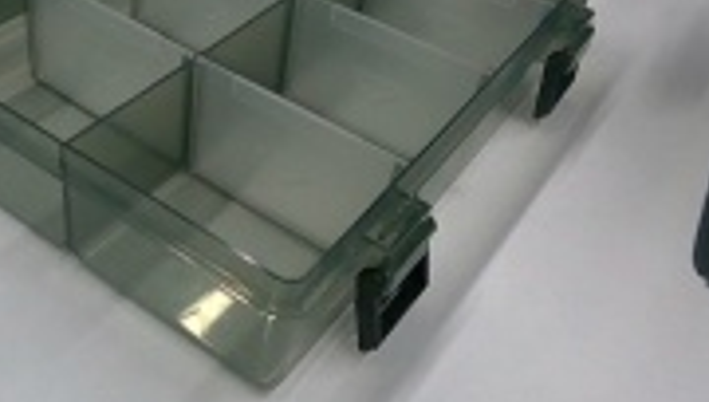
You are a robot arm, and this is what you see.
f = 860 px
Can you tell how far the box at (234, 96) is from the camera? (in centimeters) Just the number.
21.9
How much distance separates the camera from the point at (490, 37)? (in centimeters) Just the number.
28.6
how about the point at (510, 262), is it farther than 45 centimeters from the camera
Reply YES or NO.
NO
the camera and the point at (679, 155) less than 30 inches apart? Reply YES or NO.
YES
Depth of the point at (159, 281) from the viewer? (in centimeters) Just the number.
19.9
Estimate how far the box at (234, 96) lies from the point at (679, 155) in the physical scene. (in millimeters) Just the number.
159
